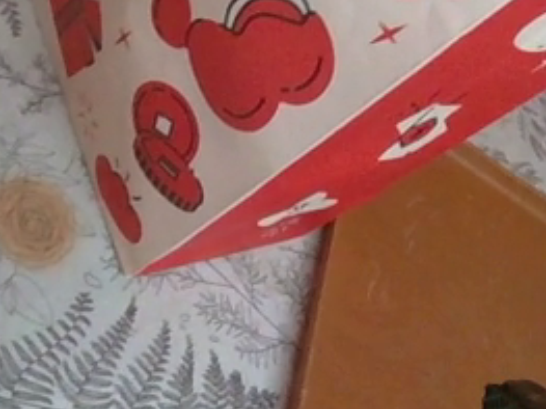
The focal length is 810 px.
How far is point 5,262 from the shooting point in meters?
0.323

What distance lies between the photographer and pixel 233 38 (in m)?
0.261

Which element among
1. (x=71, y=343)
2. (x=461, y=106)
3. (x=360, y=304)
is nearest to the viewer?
(x=461, y=106)

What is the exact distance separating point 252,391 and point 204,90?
15.2 centimetres

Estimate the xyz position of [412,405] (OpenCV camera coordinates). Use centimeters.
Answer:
(6.9, 10.0, 41.8)

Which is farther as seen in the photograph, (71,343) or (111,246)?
(111,246)

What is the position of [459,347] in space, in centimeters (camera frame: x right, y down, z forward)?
(10.1, 7.7, 45.5)

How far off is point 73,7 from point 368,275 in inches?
8.17

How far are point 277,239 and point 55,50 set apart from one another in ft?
0.460

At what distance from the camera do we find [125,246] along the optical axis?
34.7 cm

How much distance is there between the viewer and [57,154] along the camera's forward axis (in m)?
0.356

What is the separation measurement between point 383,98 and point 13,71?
19.0 cm

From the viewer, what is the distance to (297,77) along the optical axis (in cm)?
25.4

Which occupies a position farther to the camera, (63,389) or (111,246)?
(111,246)

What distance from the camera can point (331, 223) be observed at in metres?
0.433

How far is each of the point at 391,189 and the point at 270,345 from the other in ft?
0.438

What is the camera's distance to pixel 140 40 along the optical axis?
0.964 ft

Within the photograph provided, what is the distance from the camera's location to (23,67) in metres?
0.362

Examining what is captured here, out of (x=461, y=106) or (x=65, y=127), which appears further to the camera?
(x=65, y=127)

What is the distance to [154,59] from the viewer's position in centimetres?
29.2

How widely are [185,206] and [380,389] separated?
0.159 m

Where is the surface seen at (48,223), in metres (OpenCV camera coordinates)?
(-0.096, 0.008, 0.341)

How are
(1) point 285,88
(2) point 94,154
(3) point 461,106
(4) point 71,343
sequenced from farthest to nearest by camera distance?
(2) point 94,154 > (4) point 71,343 > (3) point 461,106 > (1) point 285,88
